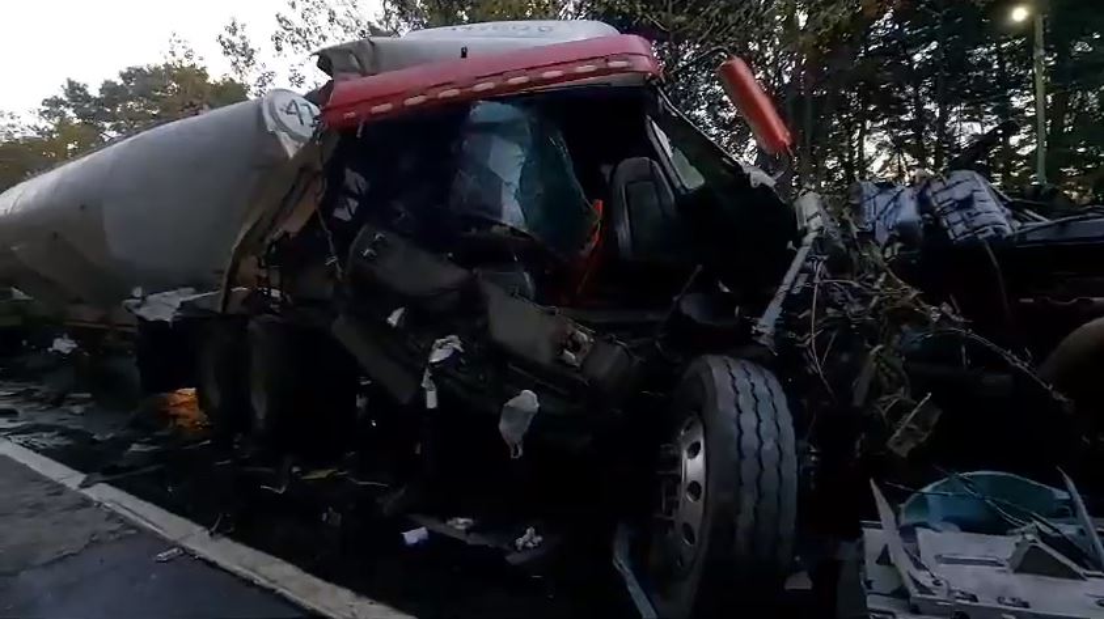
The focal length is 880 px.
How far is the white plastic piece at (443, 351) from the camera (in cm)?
379.2
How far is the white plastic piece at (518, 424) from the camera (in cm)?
336.3
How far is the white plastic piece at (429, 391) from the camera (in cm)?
393.8
